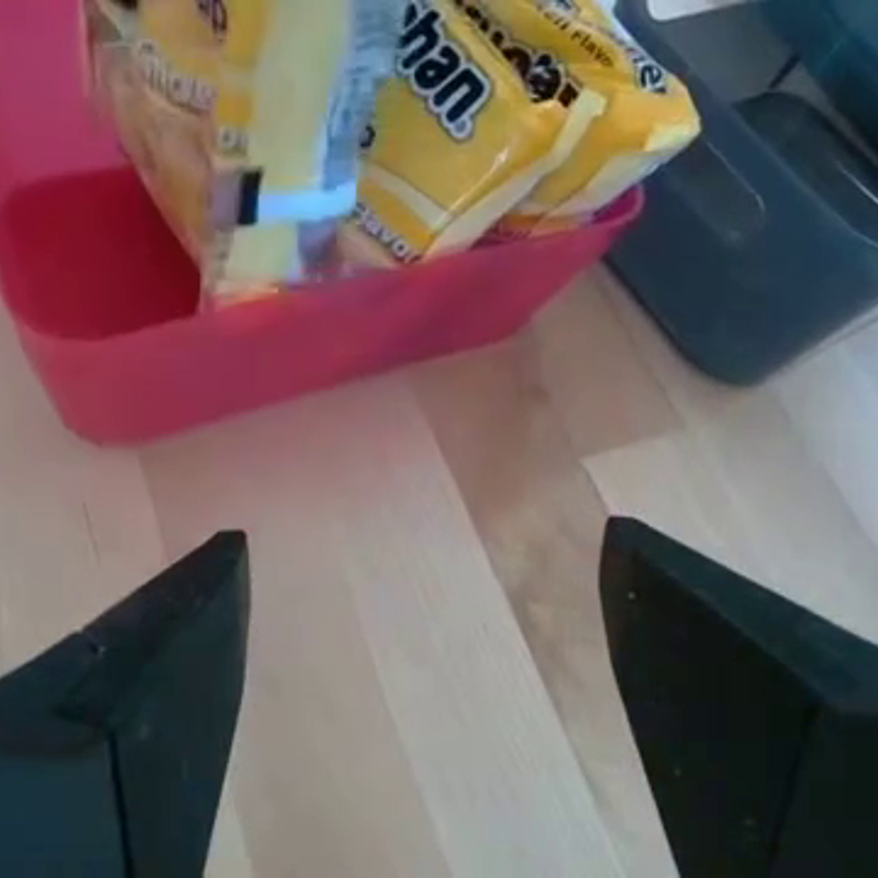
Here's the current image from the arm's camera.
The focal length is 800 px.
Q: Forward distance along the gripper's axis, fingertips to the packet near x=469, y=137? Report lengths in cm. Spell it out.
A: Ten centimetres
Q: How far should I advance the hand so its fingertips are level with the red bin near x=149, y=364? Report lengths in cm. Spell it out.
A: Nine centimetres
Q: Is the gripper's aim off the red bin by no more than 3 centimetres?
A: No
